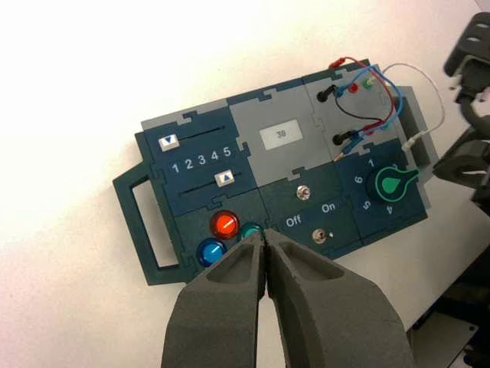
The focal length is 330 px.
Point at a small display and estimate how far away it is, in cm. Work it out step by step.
Pixel: (283, 133)
Edge pixels: (262, 140), (300, 128)
Size in pixels = √((300 - 262)² + (140 - 128)²) = 40 px
Real size ≈ 4.8 cm
Distance from the camera = focal length × real size / size in pixels = 330 × 4.8 / 40 = 39.6 cm
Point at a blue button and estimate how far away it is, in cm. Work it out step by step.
Pixel: (211, 249)
Edge pixels: (199, 262), (220, 241)
Size in pixels = √((220 - 199)² + (262 - 241)²) = 30 px
Real size ≈ 3.1 cm
Distance from the camera = focal length × real size / size in pixels = 330 × 3.1 / 30 = 34.1 cm
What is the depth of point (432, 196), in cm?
52.4
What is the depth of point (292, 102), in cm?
39.9
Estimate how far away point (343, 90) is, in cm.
41.0
